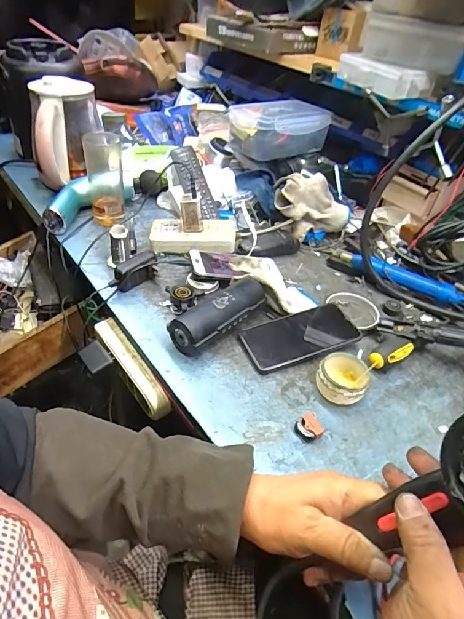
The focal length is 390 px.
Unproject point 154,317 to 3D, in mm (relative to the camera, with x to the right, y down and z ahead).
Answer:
(-116, 12, 575)

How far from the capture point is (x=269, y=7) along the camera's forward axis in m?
0.881

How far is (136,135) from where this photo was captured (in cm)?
103.6

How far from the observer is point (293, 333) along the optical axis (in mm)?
555

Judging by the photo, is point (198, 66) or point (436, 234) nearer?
point (436, 234)

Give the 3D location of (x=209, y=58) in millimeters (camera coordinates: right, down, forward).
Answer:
(-68, -746, 1171)

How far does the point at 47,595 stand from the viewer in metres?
0.224

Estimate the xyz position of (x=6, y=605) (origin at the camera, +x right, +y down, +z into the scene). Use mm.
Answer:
(-119, 156, 198)

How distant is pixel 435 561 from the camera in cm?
23.7

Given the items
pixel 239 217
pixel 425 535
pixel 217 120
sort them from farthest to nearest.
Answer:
pixel 217 120, pixel 239 217, pixel 425 535

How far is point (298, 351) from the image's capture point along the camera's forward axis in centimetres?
53.2

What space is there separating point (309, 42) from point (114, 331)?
0.770 metres

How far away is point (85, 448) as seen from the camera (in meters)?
0.350

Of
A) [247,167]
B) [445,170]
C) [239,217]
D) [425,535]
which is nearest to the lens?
[425,535]

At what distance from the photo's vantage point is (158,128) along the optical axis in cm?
96.7

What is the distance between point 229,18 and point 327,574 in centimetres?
104.5

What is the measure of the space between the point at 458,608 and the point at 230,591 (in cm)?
30.6

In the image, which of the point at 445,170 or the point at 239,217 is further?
the point at 239,217

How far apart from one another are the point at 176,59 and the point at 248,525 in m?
1.443

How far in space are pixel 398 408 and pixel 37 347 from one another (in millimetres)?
591

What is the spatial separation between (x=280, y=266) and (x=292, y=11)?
0.579m

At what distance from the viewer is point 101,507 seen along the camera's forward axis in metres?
0.331

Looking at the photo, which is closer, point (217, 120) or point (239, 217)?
point (239, 217)
